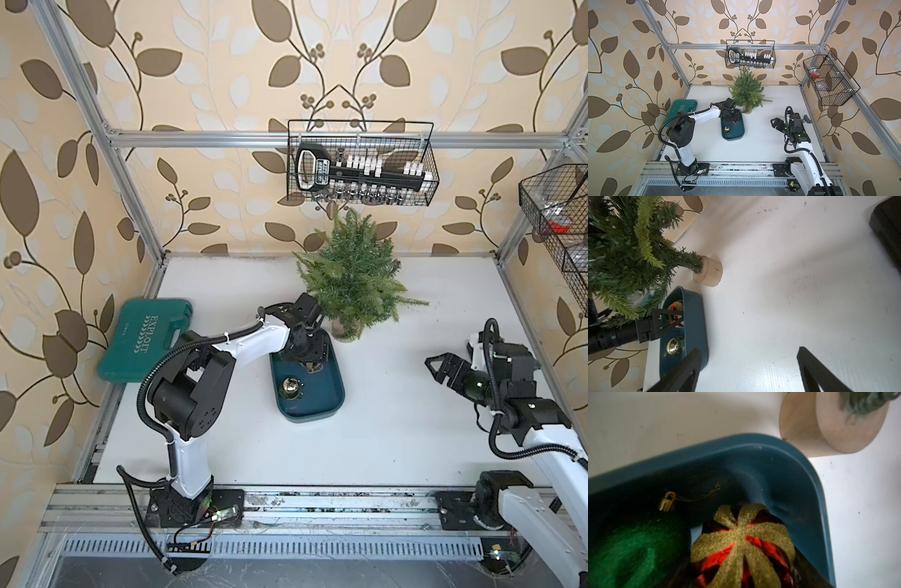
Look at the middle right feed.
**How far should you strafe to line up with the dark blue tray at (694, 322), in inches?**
5.9 in left

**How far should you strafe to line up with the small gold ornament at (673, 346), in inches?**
9.2 in left

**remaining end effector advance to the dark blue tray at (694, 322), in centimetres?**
about 17.5 cm

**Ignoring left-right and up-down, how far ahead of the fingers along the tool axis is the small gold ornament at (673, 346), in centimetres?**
about 17.3 cm

